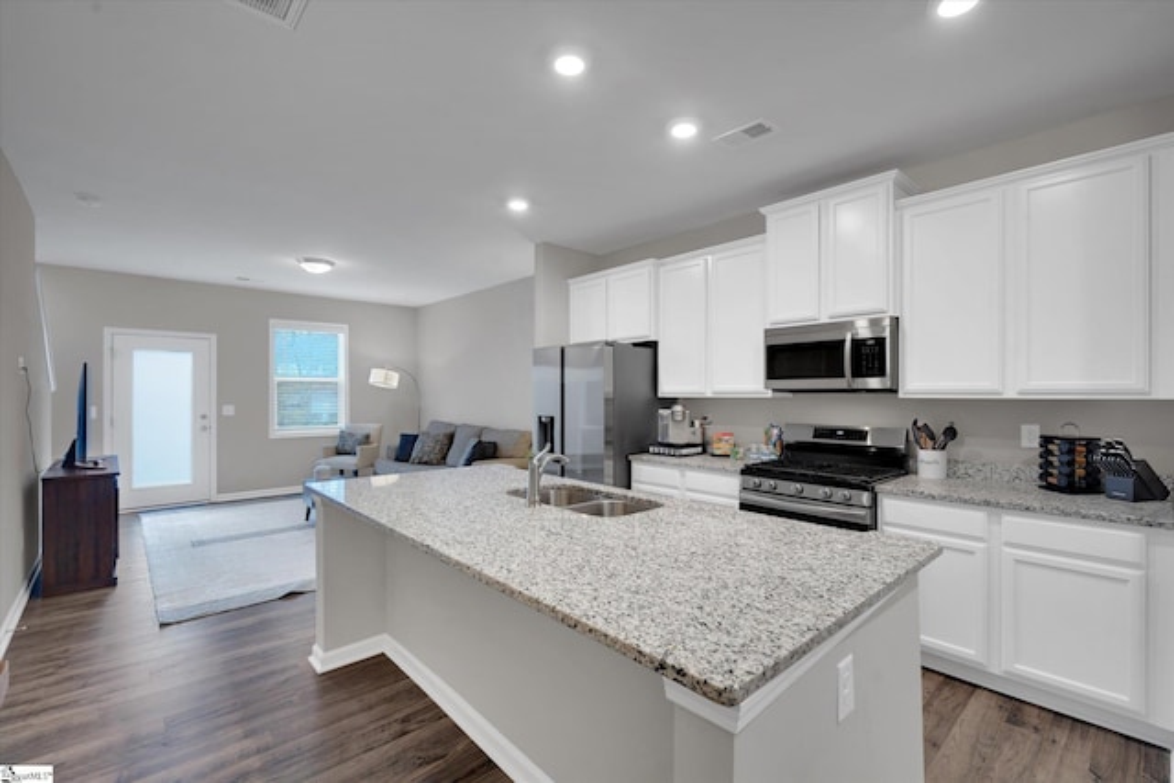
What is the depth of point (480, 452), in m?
5.527
